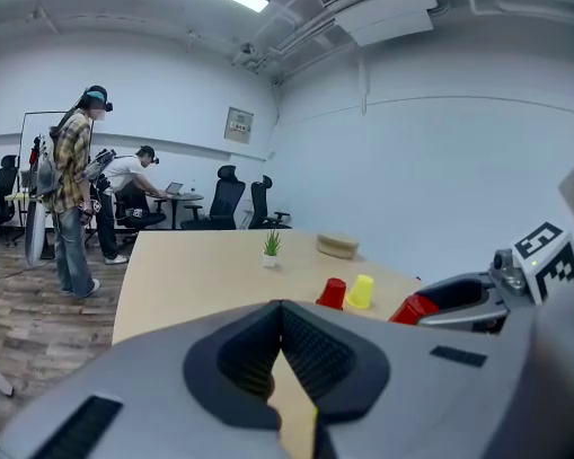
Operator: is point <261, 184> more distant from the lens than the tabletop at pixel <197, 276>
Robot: yes
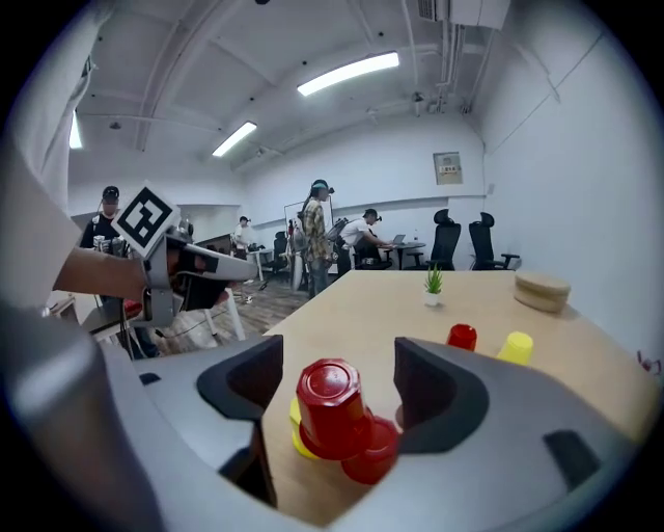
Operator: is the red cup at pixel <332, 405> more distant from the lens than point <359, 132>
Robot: no
